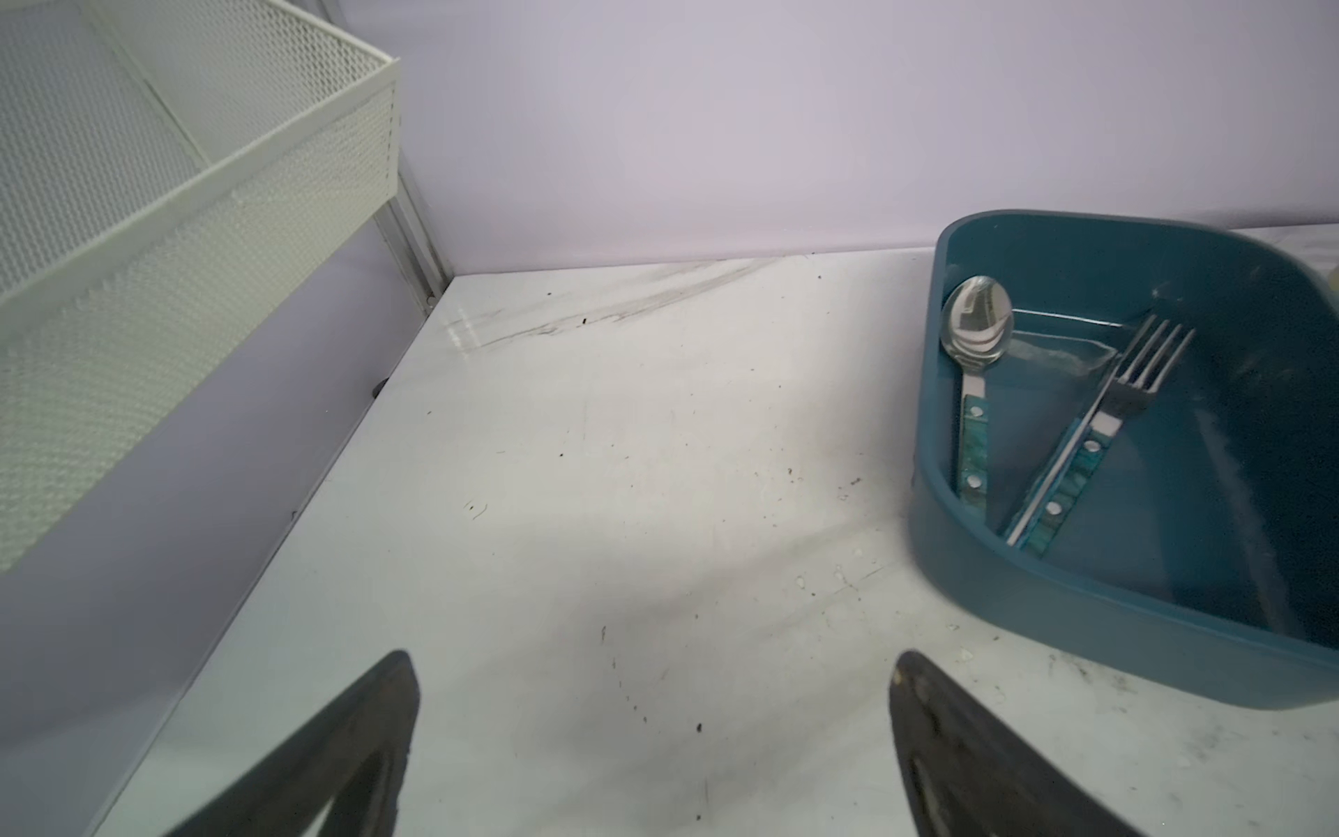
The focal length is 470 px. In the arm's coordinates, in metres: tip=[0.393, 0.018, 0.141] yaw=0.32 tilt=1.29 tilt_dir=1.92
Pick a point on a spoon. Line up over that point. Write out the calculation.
Spoon: at (973, 321)
Spot straight below the gripper: (694, 808)
Offset right in the image ≈ 0.195 m
Offset up in the image ≈ 0.216 m
Image right, in the arm's axes = (cos(yaw), sin(yaw)) = (cos(0.32), sin(0.32)) = (0.949, 0.315)
Image up, in the arm's axes = (-sin(yaw), cos(yaw)) = (-0.315, 0.949)
Move = offset right * image right + offset up * image up = 0.195 * (0.949, 0.315) + 0.216 * (-0.315, 0.949) = (0.117, 0.266) m
New position = tip + move = (0.393, 0.018) + (0.117, 0.266) = (0.510, 0.284) m
Distance to move = sqrt(0.117^2 + 0.266^2) = 0.291 m
Lined up before moving (within 0.02 m)? 0.291 >= 0.02, so no
